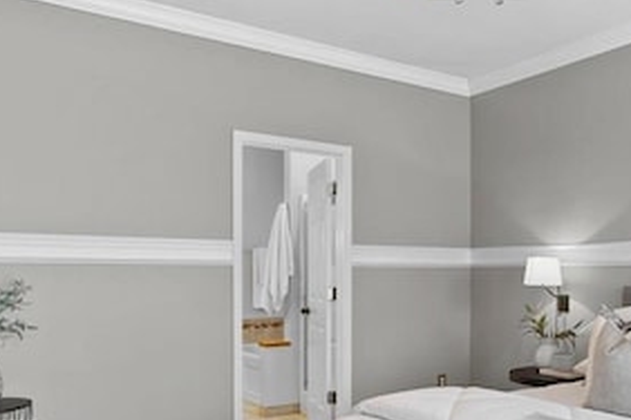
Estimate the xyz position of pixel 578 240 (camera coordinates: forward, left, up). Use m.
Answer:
(4.30, -1.74, -0.20)

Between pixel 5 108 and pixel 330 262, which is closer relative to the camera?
pixel 5 108

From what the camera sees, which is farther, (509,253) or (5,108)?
(509,253)

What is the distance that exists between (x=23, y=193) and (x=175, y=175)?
0.78 metres

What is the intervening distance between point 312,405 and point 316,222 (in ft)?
4.62

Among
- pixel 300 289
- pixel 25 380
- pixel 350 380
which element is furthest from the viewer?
pixel 300 289

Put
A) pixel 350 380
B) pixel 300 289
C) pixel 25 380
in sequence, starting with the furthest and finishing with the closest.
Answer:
1. pixel 300 289
2. pixel 350 380
3. pixel 25 380

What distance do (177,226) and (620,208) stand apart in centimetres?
269

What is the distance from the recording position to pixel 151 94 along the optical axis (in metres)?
4.27

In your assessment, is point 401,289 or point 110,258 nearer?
point 110,258

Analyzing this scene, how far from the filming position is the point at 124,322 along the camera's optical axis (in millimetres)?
4097

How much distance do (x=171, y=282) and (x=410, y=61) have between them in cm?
226

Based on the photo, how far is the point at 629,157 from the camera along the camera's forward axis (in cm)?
396

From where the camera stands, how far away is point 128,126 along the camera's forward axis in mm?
4203

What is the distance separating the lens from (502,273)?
497 centimetres

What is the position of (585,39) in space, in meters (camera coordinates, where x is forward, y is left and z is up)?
(4.26, -1.73, 1.10)

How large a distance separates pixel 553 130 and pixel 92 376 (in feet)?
10.6

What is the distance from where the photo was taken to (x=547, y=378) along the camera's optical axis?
3.88 metres

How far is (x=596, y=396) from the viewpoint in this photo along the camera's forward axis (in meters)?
2.63

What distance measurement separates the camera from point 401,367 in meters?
4.97

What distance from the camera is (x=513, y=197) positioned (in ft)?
16.0

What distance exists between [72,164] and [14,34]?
690 mm

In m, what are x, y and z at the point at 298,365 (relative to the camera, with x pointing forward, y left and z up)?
(6.11, 0.12, -1.39)
